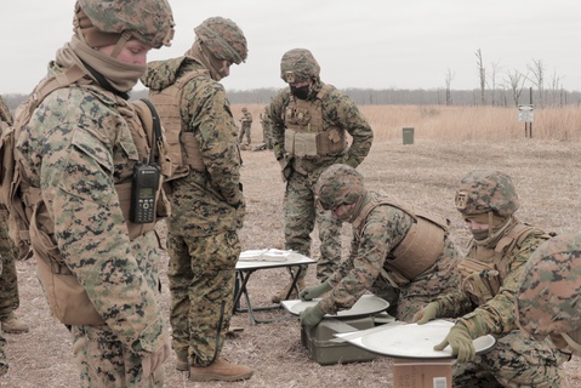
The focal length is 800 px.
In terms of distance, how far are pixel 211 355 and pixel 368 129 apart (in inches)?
113

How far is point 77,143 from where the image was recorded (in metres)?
2.75

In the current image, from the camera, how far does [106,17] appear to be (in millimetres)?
2923

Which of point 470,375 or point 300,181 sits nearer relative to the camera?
point 470,375

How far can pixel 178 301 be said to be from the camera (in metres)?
5.41

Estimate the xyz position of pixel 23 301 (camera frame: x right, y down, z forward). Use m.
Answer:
(-2.42, 0.99, 7.54)

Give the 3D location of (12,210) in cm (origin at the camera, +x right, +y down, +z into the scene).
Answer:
(-104, 6, 313)

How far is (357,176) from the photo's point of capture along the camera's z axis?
512 centimetres

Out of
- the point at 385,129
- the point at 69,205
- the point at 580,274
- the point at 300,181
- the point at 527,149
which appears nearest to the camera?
the point at 580,274

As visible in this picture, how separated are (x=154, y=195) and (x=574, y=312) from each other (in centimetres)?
156

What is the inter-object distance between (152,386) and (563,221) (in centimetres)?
849

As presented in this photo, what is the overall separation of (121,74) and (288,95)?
451 cm

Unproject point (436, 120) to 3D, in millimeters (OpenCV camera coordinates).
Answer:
(4822, -2424, 26284)

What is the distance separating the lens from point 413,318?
5.14m

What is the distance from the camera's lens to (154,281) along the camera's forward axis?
3.16 meters

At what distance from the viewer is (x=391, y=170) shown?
16529 mm

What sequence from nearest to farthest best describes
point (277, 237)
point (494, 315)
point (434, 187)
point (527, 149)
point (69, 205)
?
point (69, 205)
point (494, 315)
point (277, 237)
point (434, 187)
point (527, 149)

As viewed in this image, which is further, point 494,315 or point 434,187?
point 434,187

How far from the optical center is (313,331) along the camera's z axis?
556 cm

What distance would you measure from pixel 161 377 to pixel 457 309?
217 cm

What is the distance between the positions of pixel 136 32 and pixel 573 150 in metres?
18.4

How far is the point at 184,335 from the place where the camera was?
5466mm

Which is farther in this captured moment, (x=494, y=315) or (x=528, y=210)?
(x=528, y=210)
